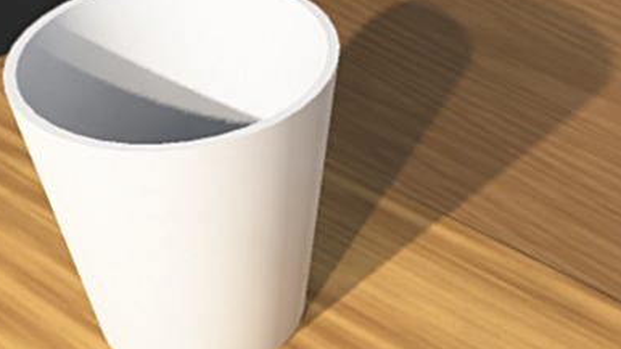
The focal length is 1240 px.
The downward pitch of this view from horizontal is 38°.
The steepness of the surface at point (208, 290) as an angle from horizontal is 82°.
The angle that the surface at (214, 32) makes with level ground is 81°.
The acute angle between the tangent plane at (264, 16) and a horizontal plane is 81°.
